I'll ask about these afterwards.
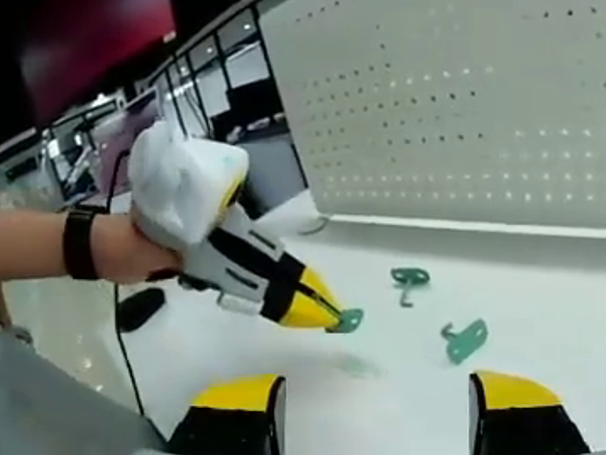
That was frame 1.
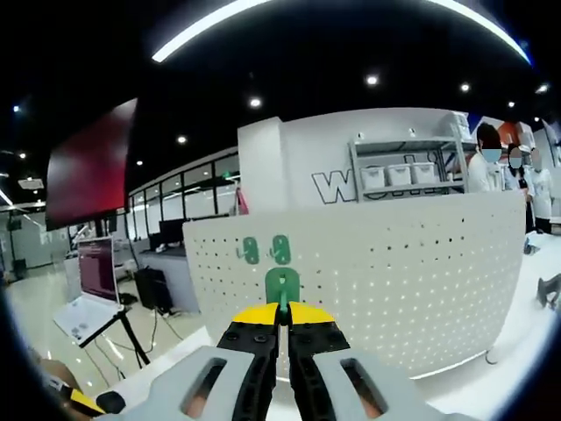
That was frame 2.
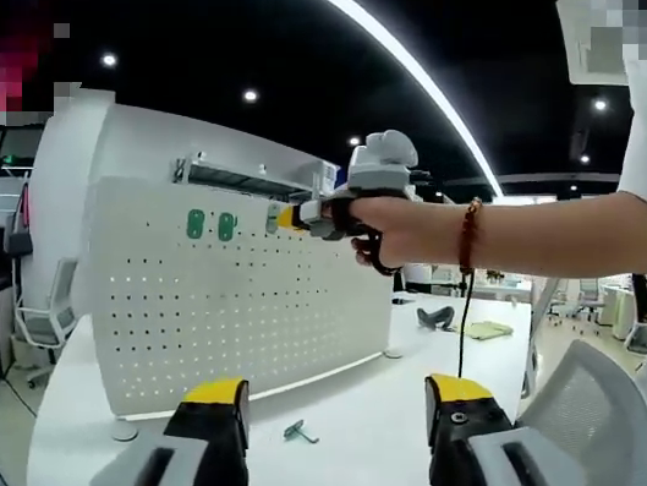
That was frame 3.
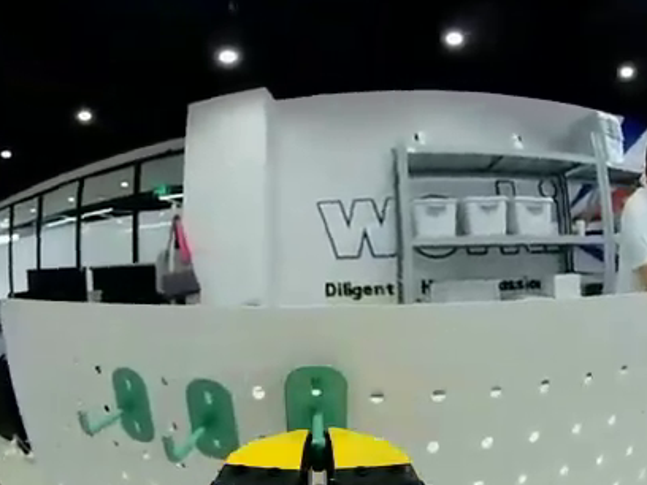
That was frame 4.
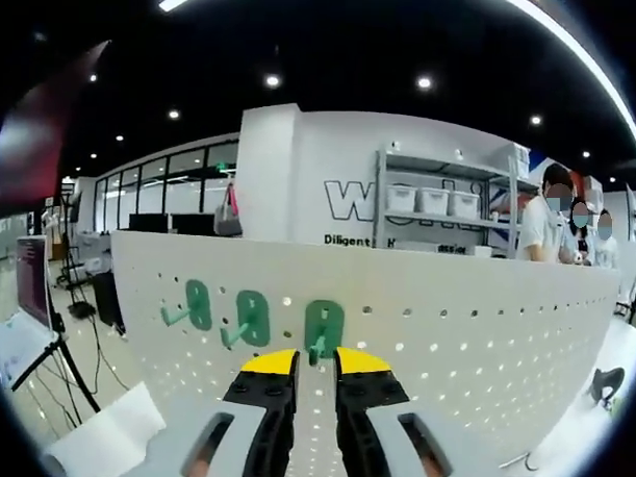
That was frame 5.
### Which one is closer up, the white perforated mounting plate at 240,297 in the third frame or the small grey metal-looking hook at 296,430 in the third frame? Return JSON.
{"estimate": "small grey metal-looking hook"}

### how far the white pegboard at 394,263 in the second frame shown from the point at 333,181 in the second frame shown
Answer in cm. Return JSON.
{"estimate_cm": 252.2}

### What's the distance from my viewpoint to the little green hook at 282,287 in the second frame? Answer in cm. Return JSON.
{"estimate_cm": 12.8}

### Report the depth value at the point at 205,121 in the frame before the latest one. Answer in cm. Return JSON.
{"estimate_cm": 255.7}

